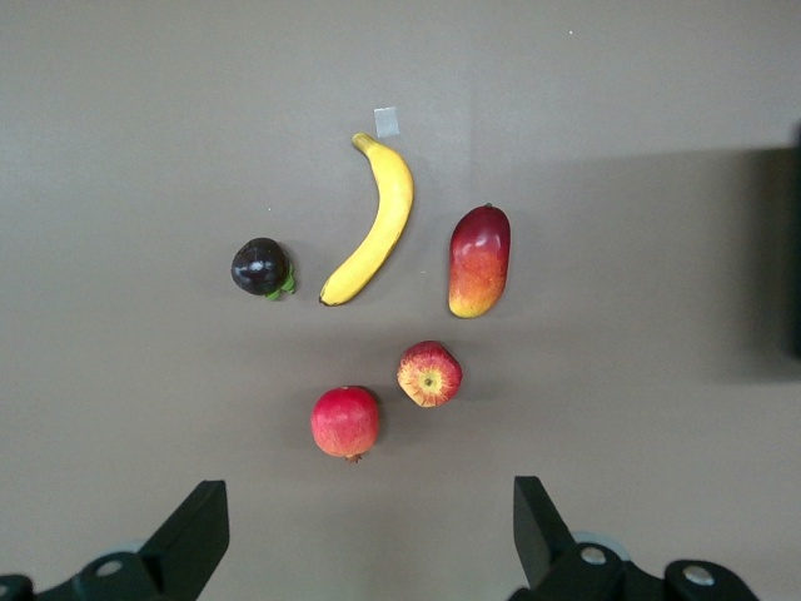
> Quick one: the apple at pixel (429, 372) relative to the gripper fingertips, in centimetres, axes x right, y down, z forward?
(3.7, 0.8, 35.0)
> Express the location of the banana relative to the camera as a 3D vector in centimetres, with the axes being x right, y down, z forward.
(-5.6, -3.2, 52.1)
